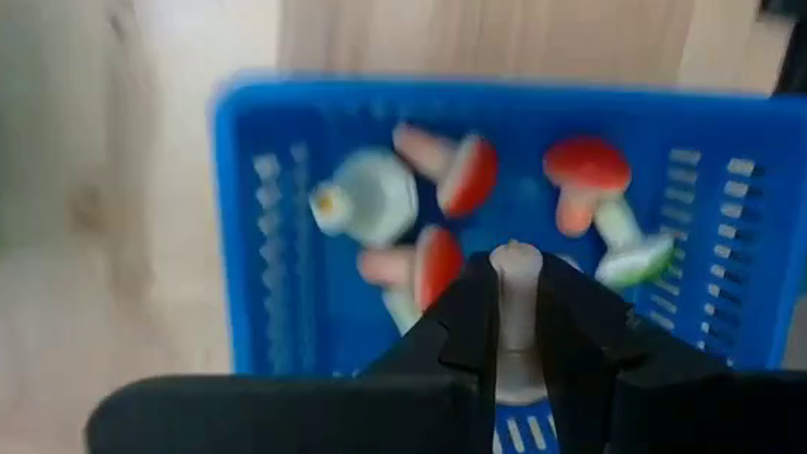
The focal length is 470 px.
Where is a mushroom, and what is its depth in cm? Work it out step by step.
Position in the image: (585, 167)
Edge pixels: (562, 190), (629, 175)
Size in the image = sqrt((629 - 562)^2 + (190 - 175)^2) = 69 px
Actual size: about 2.2 cm
Distance from the camera = focal length * actual size / size in the image = 470 * 2.2 / 69 = 15.0 cm
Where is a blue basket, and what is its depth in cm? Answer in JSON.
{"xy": [726, 152], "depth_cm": 14.8}
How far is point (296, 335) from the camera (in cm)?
14.3
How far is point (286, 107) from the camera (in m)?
0.108
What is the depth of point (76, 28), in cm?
13.7
